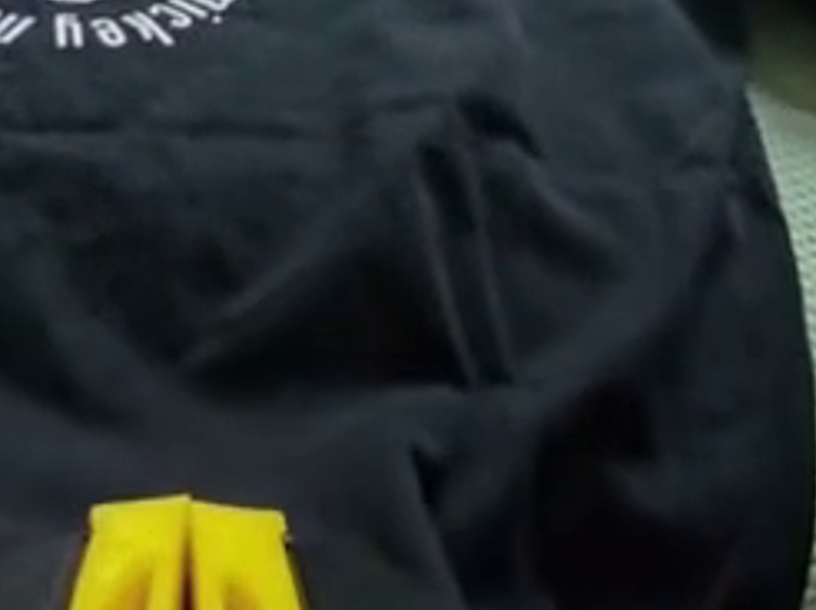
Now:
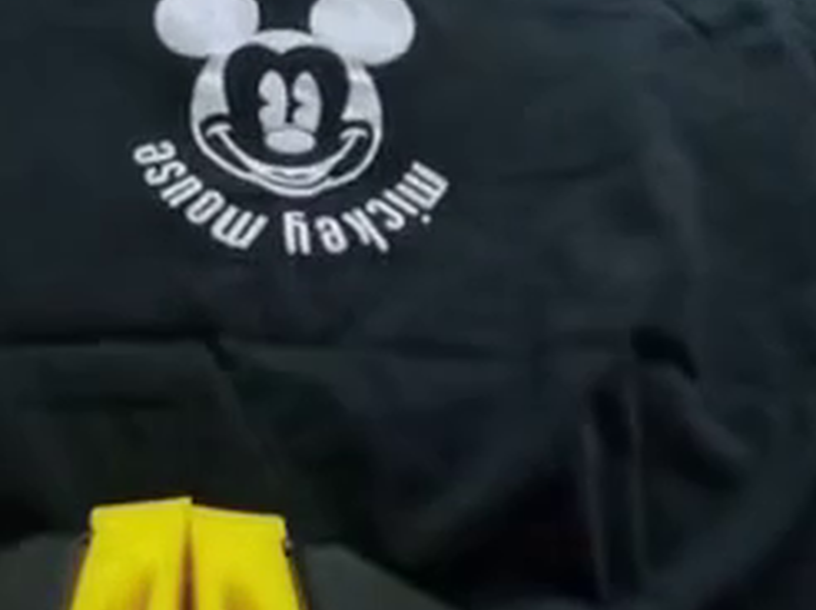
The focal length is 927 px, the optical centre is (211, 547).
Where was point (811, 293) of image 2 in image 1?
[654, 89]
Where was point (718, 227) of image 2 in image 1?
[545, 27]
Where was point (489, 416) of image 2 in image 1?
[302, 189]
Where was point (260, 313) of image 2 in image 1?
[23, 101]
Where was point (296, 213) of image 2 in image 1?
[69, 15]
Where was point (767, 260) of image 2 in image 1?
[603, 57]
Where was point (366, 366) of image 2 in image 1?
[151, 147]
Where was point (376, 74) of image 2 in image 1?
out of view
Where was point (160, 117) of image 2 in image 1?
out of view
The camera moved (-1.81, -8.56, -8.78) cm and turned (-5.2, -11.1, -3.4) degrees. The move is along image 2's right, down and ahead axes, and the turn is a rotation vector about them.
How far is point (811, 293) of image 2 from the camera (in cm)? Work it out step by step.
In image 1: (654, 89)
Lens distortion: too large to triangulate
Depth ≈ 34.8 cm
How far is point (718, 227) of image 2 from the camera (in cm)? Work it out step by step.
In image 1: (545, 27)
Lens distortion: too large to triangulate
Depth ≈ 36.3 cm
